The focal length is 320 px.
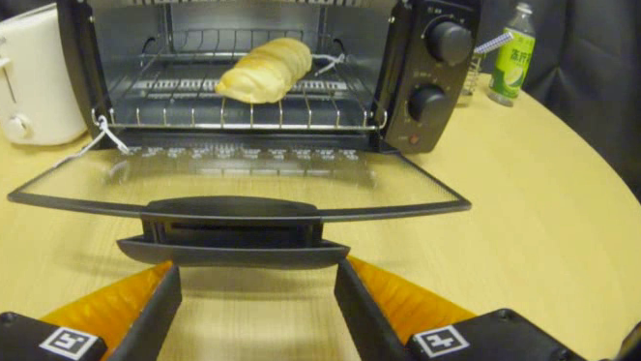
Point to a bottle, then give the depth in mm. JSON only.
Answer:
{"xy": [512, 57], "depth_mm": 406}

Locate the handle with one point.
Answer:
(232,209)

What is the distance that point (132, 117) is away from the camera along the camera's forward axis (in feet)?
0.790

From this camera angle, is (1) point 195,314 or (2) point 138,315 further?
(1) point 195,314

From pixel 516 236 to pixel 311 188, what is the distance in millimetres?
195

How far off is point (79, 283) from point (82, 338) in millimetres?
138

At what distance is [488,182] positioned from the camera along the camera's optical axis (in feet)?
0.964

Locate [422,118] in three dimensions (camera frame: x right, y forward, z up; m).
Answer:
(0.085, 0.247, 0.055)

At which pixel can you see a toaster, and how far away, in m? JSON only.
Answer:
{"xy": [27, 76], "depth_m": 0.180}

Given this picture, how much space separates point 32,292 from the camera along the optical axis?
137 mm

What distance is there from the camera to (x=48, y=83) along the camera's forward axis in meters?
0.197

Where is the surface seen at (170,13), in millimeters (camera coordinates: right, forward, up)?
(-186, 322, 249)

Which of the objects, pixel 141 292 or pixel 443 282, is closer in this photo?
pixel 141 292

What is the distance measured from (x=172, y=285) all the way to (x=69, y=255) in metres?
0.123

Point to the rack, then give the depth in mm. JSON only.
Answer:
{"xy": [173, 101], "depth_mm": 268}

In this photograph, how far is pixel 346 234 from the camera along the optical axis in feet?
0.747

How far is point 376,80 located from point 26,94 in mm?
329

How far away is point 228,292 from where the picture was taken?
0.179 meters

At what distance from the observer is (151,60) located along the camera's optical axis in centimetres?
31.0

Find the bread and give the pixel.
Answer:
[266, 70]

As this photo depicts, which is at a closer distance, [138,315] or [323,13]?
[138,315]

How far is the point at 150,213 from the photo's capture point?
126 mm
